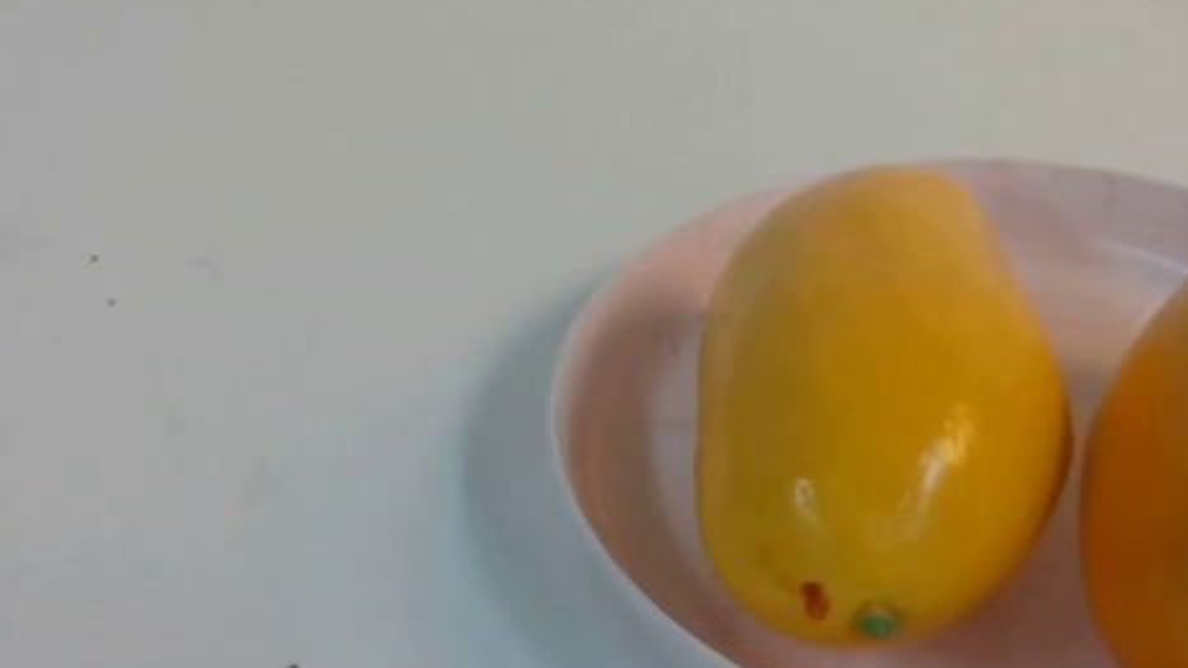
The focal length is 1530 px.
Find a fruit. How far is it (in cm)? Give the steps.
Location: (883, 399)
Endpoints: (699, 406), (1066, 406)
Size in the image = 1066 - 699 = 367 px
Physical size: about 6.1 cm
Distance from the camera = focal length * physical size / size in the image = 1530 * 6.1 / 367 = 25.4 cm
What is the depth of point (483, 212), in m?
0.403
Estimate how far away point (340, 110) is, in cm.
44.8
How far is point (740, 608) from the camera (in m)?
0.288
